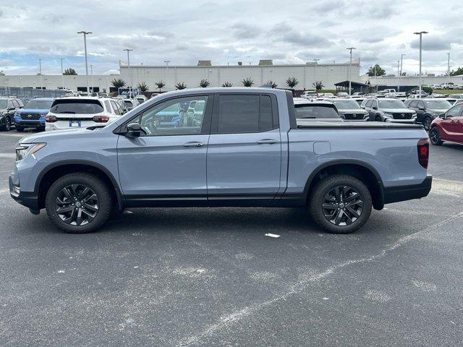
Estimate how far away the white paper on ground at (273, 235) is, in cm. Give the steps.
Endpoints: (265, 234), (279, 236)
Real size ≈ 19.4 cm
Apparent size = √((279 − 265)² + (236 − 234)²) = 14 px
Focal length ≈ 460 px
Distance = focal length × real size / apparent size = 460 × 19.4 / 14 = 637.4 cm
